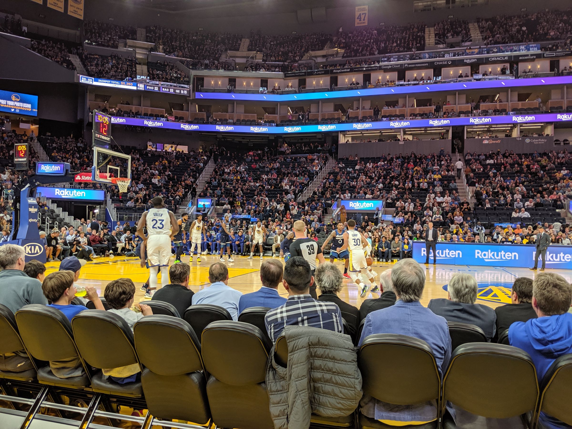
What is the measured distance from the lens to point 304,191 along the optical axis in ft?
96.4

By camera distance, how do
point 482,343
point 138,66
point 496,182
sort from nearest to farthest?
1. point 482,343
2. point 496,182
3. point 138,66

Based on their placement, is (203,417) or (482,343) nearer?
(482,343)

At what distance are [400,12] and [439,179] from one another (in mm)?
23585

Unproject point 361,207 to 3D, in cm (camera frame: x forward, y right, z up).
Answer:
(2452, 504, 45)

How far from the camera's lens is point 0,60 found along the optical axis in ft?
90.2

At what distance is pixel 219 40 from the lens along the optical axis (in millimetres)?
40812

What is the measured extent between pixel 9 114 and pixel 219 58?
66.4ft

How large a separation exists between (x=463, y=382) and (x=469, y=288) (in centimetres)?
132

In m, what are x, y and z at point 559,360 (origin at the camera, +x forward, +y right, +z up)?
(1.95, 1.46, -0.78)

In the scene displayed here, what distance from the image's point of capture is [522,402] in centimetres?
202

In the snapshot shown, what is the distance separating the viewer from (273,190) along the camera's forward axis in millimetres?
28656

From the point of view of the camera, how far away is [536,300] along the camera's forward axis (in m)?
2.49

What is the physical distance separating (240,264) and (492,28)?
35324 millimetres

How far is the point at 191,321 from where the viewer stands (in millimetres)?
2916

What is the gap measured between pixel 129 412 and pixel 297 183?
26.3 metres

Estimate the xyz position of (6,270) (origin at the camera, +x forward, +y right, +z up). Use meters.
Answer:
(3.71, -2.83, -0.57)

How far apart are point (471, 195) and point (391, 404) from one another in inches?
978

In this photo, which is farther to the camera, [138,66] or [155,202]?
[138,66]

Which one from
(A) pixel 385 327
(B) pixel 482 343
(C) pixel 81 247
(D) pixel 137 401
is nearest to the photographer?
(B) pixel 482 343

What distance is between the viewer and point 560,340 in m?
2.24

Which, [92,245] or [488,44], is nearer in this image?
[92,245]

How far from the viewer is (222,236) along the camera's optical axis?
1819 centimetres
